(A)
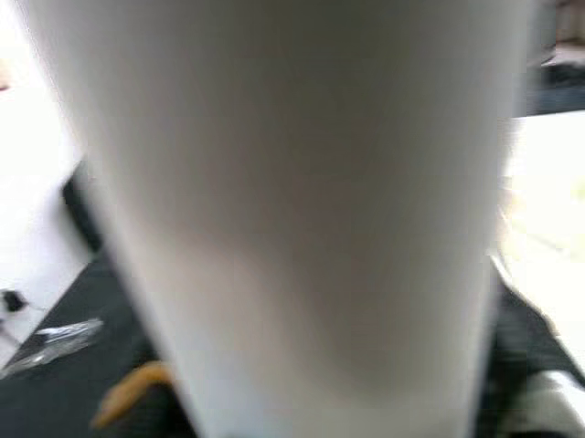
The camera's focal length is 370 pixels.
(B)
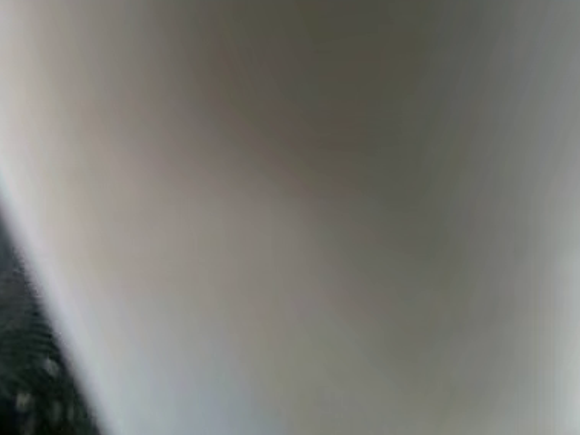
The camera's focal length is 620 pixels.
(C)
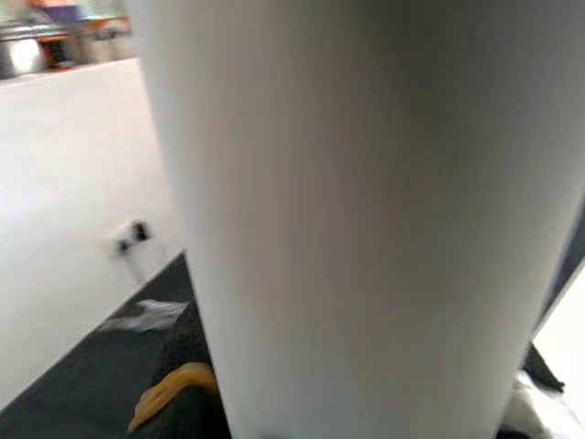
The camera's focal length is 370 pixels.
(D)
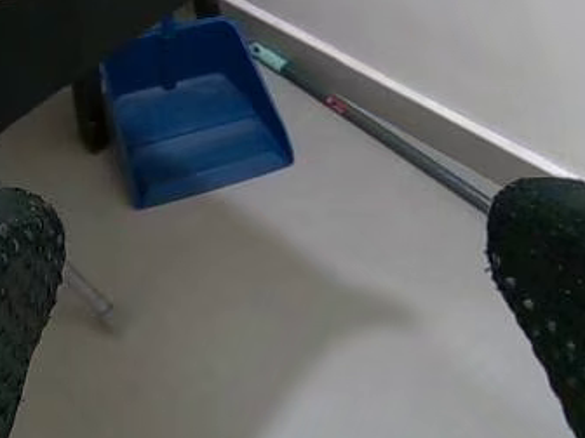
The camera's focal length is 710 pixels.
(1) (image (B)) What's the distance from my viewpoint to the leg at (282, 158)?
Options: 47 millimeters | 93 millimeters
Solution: 47 millimeters
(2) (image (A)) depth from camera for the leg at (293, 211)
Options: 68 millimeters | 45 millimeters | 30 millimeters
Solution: 45 millimeters
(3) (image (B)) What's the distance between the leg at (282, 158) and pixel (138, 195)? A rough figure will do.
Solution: 12 millimeters
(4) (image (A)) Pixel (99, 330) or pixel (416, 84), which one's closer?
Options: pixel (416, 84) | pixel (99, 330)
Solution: pixel (416, 84)
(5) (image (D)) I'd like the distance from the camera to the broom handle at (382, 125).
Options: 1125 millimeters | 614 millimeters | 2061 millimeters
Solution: 1125 millimeters
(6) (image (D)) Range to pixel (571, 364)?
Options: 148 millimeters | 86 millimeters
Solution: 86 millimeters
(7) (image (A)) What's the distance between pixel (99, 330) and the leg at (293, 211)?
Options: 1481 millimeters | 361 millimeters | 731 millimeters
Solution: 361 millimeters
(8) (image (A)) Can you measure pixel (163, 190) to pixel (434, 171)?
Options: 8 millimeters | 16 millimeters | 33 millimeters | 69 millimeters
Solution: 33 millimeters
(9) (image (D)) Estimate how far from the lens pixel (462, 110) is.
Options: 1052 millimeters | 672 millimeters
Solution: 1052 millimeters
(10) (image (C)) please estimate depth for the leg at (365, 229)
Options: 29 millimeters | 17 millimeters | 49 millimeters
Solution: 49 millimeters
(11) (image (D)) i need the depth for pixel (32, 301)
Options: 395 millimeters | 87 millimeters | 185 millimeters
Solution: 87 millimeters
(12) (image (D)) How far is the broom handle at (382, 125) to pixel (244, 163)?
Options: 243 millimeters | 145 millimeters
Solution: 243 millimeters
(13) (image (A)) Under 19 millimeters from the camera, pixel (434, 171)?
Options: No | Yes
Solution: No
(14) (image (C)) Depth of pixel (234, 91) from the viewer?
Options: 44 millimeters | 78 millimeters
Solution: 44 millimeters
